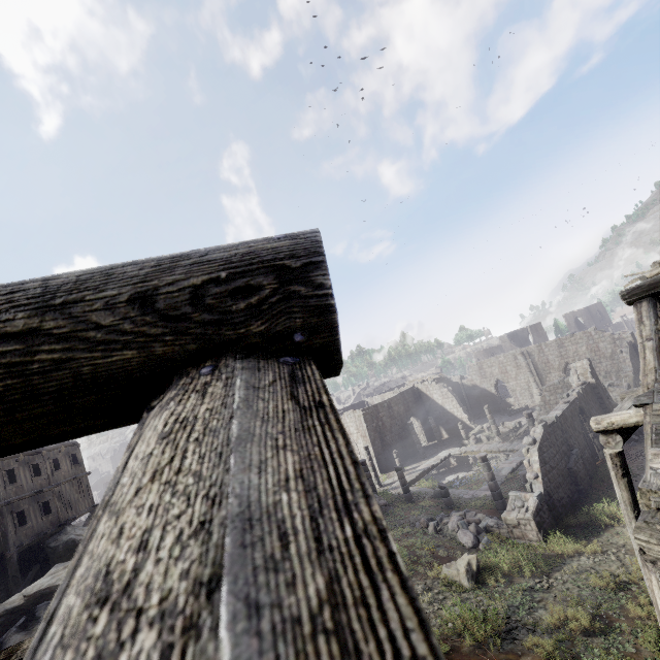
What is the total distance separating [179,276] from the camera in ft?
2.54

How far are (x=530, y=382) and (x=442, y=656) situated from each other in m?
47.3

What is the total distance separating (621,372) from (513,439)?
14551 mm

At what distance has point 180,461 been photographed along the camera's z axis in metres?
0.46

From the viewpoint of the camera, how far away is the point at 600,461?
67.0 ft

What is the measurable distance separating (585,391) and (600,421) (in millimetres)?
16246

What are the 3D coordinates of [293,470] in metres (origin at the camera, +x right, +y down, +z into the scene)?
(-0.05, 0.18, 0.43)

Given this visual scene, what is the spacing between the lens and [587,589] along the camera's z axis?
10211 mm

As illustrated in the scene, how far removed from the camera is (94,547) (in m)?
0.40

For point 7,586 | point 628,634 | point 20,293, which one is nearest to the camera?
point 20,293

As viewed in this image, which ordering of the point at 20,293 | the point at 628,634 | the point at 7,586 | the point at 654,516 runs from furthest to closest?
the point at 7,586
the point at 628,634
the point at 654,516
the point at 20,293

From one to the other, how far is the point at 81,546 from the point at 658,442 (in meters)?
7.67

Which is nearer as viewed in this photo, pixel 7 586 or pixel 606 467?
pixel 606 467

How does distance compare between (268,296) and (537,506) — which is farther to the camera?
(537,506)

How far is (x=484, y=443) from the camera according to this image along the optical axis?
1281 inches

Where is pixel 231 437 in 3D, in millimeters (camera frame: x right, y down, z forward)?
(-141, 154, 472)

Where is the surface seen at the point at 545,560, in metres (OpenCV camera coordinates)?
(8.02, 8.60, 12.31)

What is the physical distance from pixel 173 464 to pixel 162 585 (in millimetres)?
171

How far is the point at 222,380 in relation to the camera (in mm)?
646

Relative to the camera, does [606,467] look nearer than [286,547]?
No

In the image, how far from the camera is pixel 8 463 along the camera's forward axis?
71.1ft

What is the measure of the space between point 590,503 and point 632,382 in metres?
19.9

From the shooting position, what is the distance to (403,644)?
0.27 m
